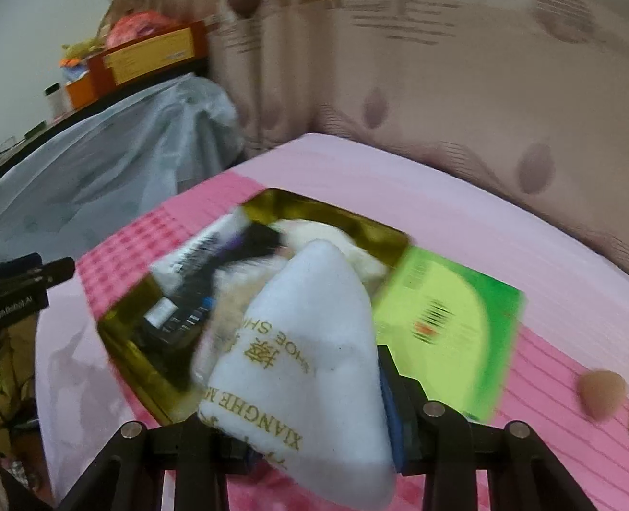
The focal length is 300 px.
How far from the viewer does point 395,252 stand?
0.264m

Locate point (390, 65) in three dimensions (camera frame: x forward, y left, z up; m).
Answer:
(0.399, -0.120, 0.314)

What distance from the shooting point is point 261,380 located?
75mm

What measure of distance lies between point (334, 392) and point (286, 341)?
22mm

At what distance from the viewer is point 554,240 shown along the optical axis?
303mm

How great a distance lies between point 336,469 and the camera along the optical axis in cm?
7.0

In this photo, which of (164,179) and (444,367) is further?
(164,179)

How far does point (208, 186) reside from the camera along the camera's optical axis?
1.478ft

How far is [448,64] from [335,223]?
0.302 meters

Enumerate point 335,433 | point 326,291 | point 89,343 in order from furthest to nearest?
point 89,343, point 326,291, point 335,433

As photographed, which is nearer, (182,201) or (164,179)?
(182,201)

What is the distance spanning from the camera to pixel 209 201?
0.414 metres

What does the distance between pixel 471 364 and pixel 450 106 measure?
0.384m

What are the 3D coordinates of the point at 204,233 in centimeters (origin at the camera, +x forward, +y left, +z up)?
(26.4, 10.3, 2.2)

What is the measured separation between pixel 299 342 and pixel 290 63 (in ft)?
1.860

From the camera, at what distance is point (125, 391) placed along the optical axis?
0.658 feet

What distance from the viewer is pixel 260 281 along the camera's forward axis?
20.1cm
